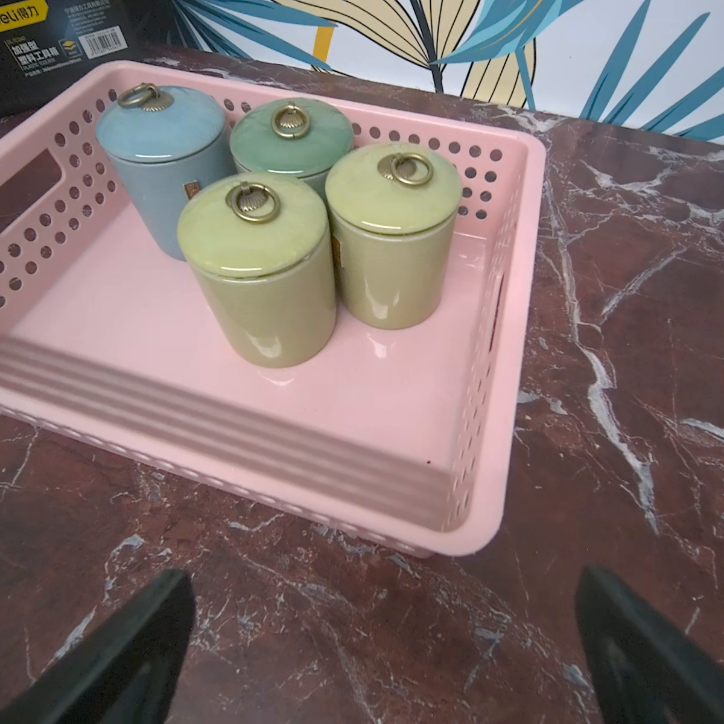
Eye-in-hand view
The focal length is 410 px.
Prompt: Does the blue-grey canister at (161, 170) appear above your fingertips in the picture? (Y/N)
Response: Y.

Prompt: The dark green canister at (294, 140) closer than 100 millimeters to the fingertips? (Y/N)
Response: N.

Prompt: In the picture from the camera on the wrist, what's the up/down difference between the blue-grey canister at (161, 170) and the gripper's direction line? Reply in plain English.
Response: 71 millimeters up.

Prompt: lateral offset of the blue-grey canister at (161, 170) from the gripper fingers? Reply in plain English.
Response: Roughly 142 millimeters to the left for the blue-grey canister at (161, 170).

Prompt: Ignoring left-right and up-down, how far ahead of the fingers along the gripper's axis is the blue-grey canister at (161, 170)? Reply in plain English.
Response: That'd be 216 millimeters.

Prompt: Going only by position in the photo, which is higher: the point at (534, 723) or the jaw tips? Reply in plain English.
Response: In the photo, the jaw tips appear higher than the point at (534, 723).

